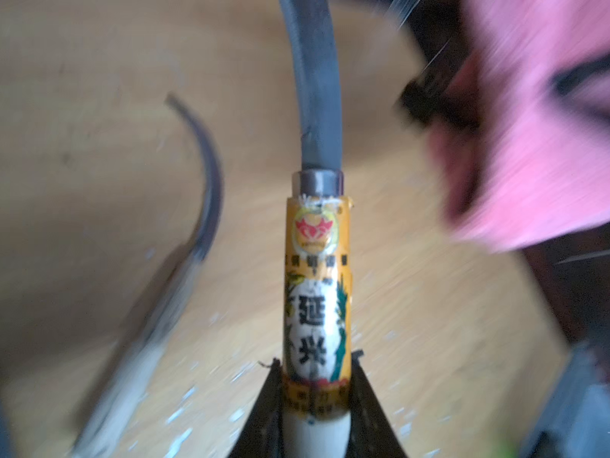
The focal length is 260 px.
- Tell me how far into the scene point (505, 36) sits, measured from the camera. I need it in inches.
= 4.7
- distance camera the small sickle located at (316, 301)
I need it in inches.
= 2.8
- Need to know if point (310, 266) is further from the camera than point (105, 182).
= No
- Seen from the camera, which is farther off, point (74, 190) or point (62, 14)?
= point (62, 14)
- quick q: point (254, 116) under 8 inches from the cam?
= No
